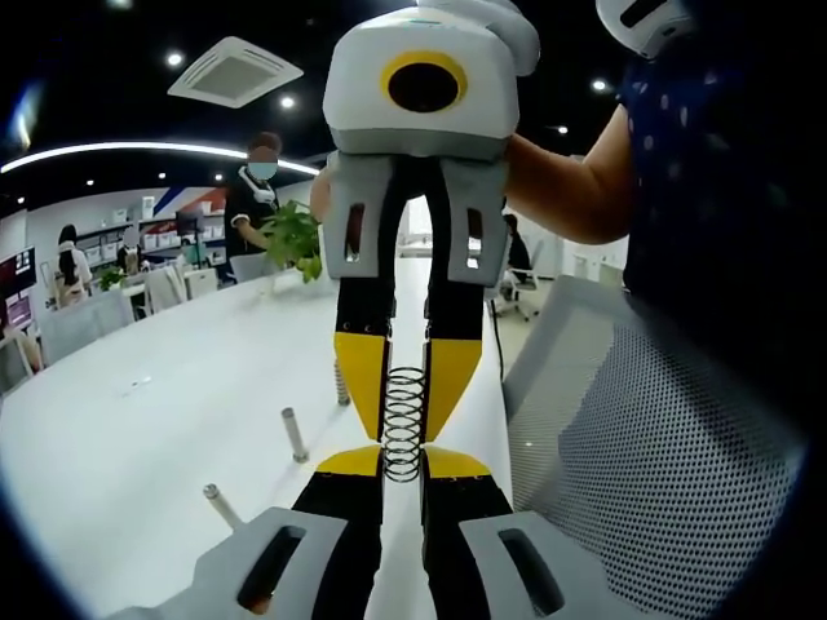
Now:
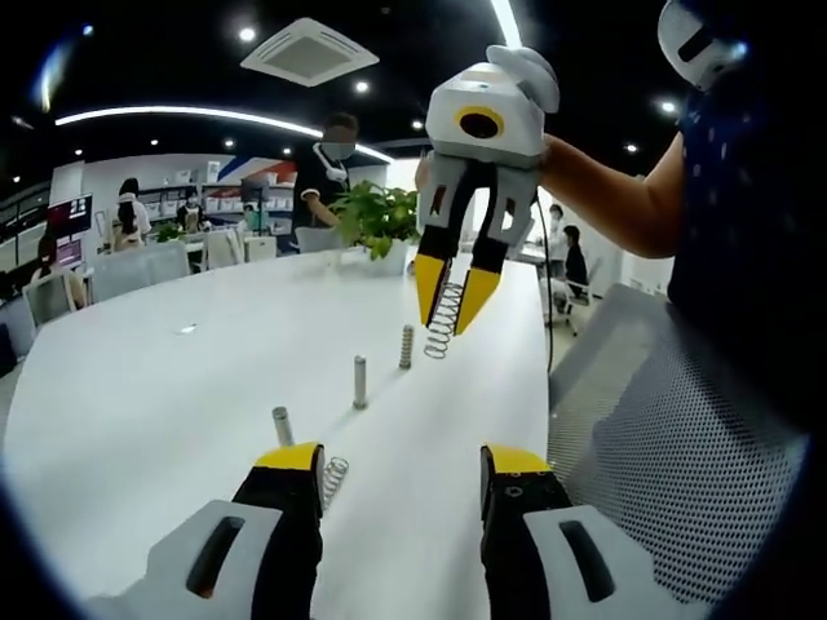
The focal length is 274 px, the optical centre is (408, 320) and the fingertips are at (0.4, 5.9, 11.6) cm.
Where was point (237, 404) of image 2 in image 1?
[185, 470]
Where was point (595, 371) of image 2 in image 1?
[551, 370]
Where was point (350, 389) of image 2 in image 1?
[288, 441]
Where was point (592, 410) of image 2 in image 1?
[553, 417]
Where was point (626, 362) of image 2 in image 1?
[584, 357]
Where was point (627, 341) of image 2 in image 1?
[583, 333]
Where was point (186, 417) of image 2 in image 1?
[144, 489]
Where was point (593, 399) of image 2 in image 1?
[553, 405]
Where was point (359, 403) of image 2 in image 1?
[299, 455]
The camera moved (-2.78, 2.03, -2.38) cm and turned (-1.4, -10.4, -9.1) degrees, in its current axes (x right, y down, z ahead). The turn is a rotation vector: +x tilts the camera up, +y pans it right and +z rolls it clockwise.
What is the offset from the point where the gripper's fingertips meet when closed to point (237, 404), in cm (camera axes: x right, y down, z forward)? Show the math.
In image 1: (185, 470)
Lens distortion: too large to triangulate
Depth by eye ~ 24.0 cm
Right of the camera ~ -18.3 cm
Down from the camera ~ 9.0 cm
From the fingertips = (right, down, depth) - fingertips = (-18.3, 9.0, 24.0) - (0.4, 5.9, 11.6) = (-18.7, 3.1, 12.4) cm
Between the fingers? no
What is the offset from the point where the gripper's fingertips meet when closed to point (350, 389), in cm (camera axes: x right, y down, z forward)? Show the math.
In image 1: (288, 441)
Lens distortion: too large to triangulate
Depth by eye ~ 29.9 cm
Right of the camera ~ -6.6 cm
Down from the camera ~ 7.8 cm
From the fingertips = (right, down, depth) - fingertips = (-6.6, 7.8, 29.9) - (0.4, 5.9, 11.6) = (-7.0, 1.9, 18.3) cm
Between the fingers? no
